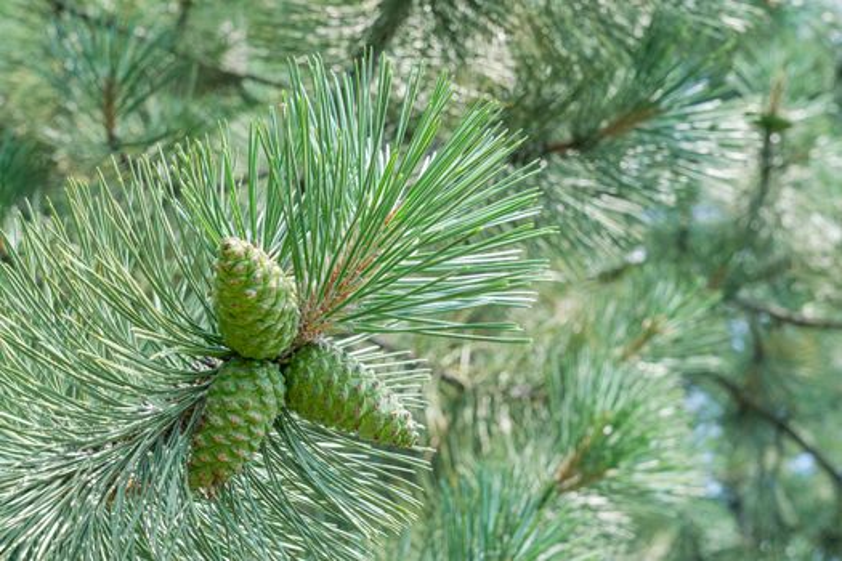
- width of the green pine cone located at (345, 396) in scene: 33 millimetres
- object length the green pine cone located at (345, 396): 71 millimetres
